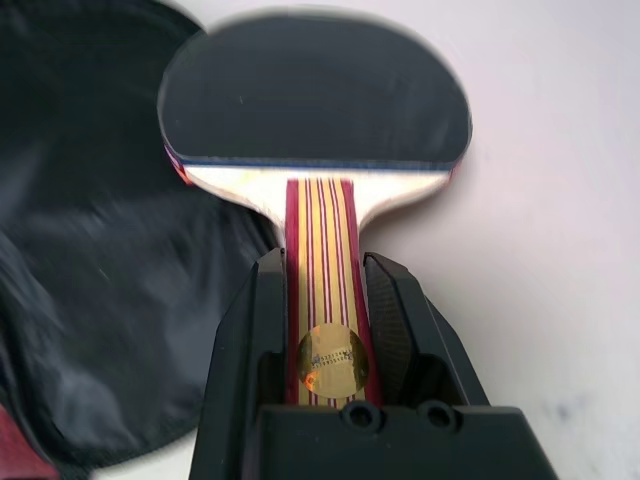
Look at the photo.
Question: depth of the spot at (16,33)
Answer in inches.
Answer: 9.8 in

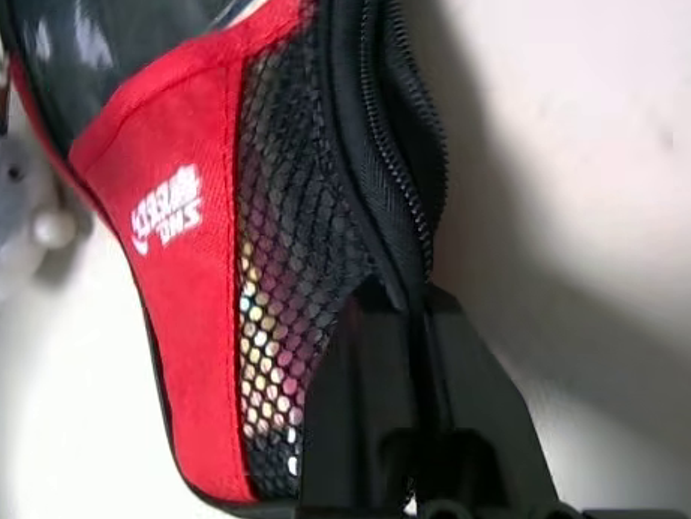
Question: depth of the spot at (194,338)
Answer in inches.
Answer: 7.0 in

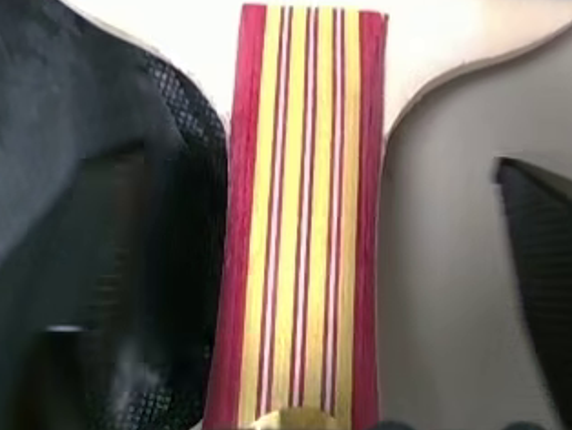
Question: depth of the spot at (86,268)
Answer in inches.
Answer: 3.8 in

